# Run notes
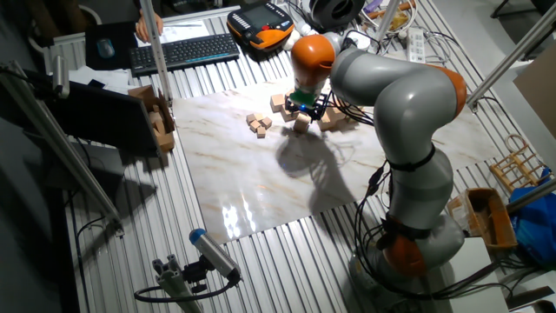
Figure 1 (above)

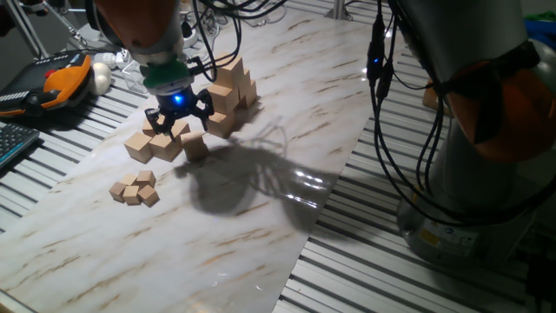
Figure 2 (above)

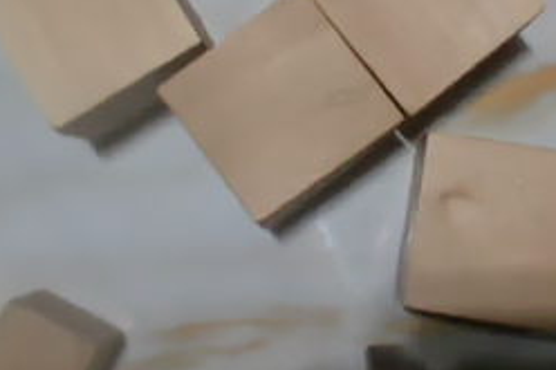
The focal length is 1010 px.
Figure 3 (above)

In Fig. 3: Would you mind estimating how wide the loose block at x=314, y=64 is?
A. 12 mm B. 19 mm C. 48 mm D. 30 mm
C.
